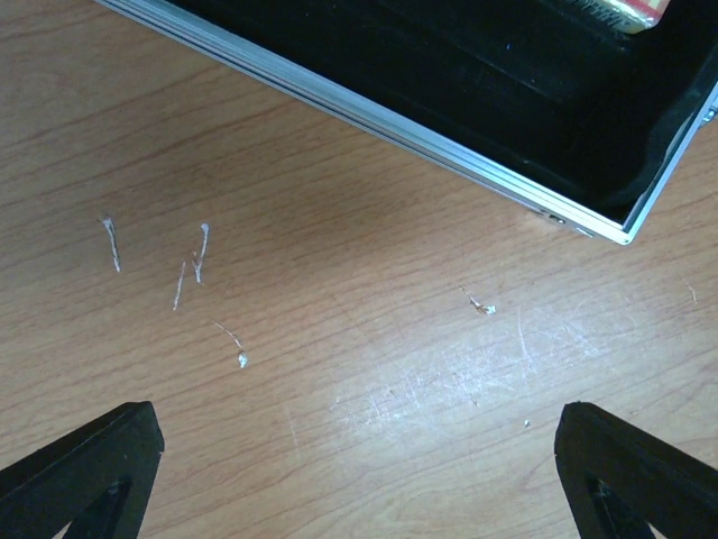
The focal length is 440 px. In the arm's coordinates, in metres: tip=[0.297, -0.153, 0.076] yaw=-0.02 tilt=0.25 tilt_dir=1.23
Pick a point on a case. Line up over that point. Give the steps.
Case: at (569, 115)
Spot straight below the gripper: (343, 332)
Offset right in the image ≈ 0.075 m
Offset up in the image ≈ 0.076 m
Image right, in the arm's axes = (cos(yaw), sin(yaw)) = (cos(-0.02), sin(-0.02)) = (1.000, -0.020)
Image up, in the arm's axes = (-sin(yaw), cos(yaw)) = (0.020, 1.000)
Move = offset right × image right + offset up × image up = 0.075 × (1.000, -0.020) + 0.076 × (0.020, 1.000) = (0.077, 0.074) m
Goal = tip + move = (0.297, -0.153) + (0.077, 0.074) = (0.374, -0.079) m
Length of the move = √(0.077² + 0.074²) = 0.107 m
Already lined up (within 0.02 m)? 0.107 ≥ 0.02, so no
